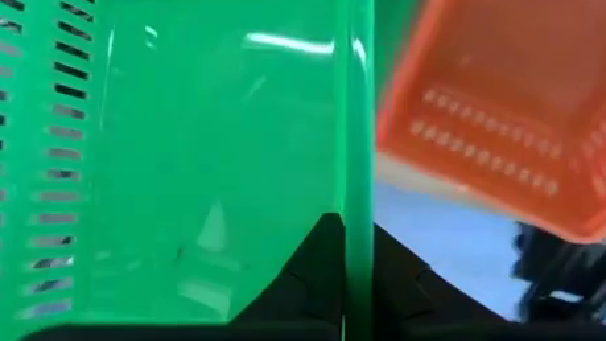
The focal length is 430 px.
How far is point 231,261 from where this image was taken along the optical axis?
0.582 feet

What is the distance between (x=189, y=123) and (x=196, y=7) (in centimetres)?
5.5

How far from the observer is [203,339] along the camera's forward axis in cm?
3.4

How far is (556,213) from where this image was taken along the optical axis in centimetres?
20.0

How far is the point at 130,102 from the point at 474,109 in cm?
17.6

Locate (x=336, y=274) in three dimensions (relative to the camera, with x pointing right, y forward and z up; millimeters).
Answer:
(5, 71, -17)

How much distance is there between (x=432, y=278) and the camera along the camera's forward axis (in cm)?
6.9

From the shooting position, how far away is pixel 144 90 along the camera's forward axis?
197mm

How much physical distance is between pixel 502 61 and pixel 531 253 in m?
0.32

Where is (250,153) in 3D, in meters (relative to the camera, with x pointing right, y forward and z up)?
(-0.022, 0.181, 0.007)

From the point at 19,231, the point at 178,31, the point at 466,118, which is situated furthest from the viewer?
the point at 466,118

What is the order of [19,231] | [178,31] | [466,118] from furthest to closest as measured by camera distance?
1. [466,118]
2. [178,31]
3. [19,231]

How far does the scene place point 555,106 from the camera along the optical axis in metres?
0.22

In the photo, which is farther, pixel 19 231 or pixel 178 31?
pixel 178 31

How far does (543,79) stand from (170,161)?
18.7 cm

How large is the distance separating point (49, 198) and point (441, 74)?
0.663 feet

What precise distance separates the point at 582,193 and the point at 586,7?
0.282ft

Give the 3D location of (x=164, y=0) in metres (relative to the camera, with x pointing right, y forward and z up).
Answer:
(-0.066, 0.199, 0.081)

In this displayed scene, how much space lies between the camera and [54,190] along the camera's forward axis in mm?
183

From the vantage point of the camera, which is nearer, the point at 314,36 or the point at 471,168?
the point at 314,36

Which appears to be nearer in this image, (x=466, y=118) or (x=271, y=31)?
(x=271, y=31)

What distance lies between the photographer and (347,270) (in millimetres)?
80

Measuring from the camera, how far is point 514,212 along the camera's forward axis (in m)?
0.20
